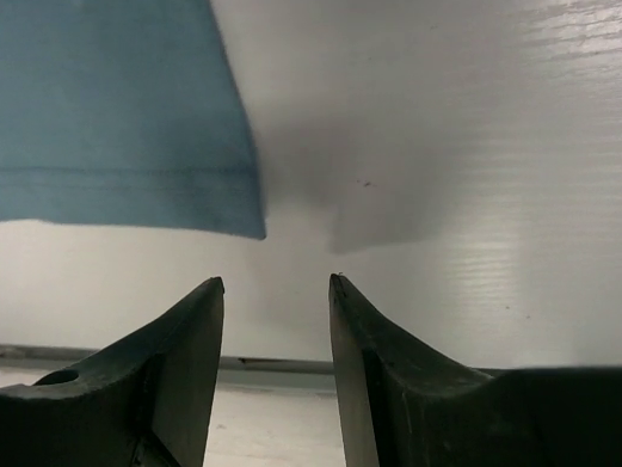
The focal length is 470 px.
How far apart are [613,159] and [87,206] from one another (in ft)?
0.528

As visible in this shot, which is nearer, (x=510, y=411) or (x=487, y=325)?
(x=510, y=411)

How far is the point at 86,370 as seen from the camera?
78mm

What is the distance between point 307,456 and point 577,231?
0.212 m

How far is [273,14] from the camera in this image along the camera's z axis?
0.351 ft

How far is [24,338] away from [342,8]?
24.5cm

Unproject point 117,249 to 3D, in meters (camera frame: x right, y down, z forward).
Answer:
(-0.075, 0.006, 0.180)

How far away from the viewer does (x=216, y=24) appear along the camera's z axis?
111 millimetres

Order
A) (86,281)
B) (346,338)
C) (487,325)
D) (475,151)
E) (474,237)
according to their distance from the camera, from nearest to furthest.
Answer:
(346,338) < (475,151) < (474,237) < (487,325) < (86,281)

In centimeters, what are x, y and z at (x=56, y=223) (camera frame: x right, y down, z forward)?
(-9.7, -0.4, 17.5)

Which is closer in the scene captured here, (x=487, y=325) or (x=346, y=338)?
(x=346, y=338)

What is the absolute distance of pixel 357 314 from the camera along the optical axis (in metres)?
0.110

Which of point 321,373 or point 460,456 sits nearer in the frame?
point 460,456

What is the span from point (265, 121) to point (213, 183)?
0.030 m

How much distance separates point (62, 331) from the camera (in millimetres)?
235

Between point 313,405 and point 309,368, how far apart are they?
3.2 centimetres

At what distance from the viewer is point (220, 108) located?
0.127m

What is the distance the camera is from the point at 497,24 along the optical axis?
10.0 cm

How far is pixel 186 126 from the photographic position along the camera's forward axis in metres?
0.133

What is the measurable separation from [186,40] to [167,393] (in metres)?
0.083

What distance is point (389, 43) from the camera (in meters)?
0.107

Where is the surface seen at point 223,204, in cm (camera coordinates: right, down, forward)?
(-2.8, -0.9, 15.2)

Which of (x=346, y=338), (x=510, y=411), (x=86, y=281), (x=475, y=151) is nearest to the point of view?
(x=510, y=411)
